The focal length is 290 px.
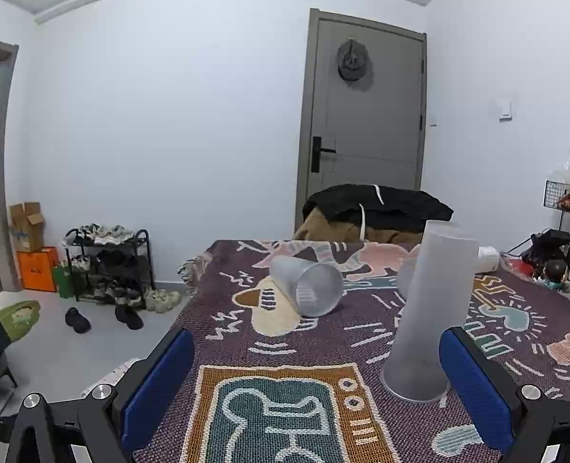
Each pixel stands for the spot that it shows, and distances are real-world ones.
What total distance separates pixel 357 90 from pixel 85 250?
2.139m

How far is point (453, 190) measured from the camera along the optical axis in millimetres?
1510

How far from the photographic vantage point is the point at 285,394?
268 millimetres

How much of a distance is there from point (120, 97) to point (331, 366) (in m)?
2.096

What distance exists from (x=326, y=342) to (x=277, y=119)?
165.7 centimetres

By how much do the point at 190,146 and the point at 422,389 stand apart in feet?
6.066

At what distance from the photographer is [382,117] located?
5.897 feet

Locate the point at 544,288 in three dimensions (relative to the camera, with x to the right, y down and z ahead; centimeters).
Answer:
(59.1, 12.6, 46.8)

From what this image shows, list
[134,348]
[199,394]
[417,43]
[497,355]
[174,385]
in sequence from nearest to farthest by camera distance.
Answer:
[174,385]
[199,394]
[497,355]
[134,348]
[417,43]

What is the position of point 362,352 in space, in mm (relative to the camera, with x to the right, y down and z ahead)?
(96, 154, 340)

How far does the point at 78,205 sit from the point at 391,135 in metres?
2.304

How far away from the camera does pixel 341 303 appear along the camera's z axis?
476mm

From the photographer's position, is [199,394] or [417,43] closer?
[199,394]

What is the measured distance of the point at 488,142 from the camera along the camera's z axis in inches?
46.09

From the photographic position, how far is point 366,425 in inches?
8.77

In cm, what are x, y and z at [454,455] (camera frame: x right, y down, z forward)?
(14.3, 19.7, 16.9)

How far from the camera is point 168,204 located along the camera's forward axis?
72.98 inches

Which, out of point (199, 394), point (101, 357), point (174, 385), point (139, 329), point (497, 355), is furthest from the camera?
point (139, 329)

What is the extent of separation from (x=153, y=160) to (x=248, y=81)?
2.621 feet

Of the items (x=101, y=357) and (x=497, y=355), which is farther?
(x=101, y=357)

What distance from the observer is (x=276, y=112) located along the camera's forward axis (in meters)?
1.765

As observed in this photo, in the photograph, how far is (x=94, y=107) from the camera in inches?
64.50

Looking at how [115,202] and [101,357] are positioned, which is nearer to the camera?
[101,357]
